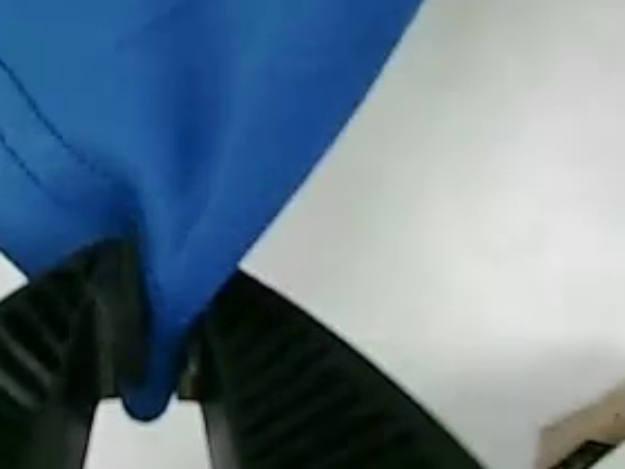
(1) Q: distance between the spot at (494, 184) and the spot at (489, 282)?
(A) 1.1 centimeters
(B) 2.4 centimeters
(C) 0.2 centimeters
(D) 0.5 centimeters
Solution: B
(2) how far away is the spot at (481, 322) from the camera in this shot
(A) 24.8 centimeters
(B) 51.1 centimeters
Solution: A
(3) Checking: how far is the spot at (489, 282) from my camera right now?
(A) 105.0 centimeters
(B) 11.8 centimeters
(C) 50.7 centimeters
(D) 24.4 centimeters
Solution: D
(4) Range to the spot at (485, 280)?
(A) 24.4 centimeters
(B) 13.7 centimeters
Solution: A
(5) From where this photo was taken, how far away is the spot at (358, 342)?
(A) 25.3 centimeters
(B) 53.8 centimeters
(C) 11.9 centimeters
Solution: A
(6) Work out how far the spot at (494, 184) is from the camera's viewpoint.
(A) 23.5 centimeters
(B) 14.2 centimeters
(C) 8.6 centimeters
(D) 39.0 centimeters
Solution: A
